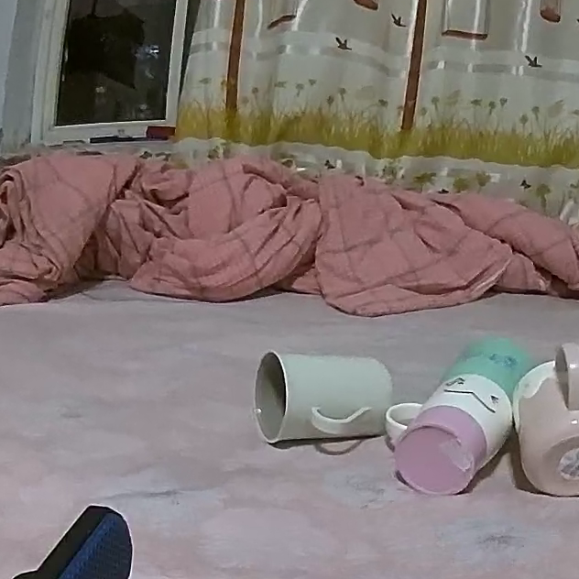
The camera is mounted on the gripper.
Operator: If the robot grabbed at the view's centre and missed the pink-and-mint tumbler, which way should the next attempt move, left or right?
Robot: right
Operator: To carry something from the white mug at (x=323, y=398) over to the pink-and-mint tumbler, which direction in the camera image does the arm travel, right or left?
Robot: right
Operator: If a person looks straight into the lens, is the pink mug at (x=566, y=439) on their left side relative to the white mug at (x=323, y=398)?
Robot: yes
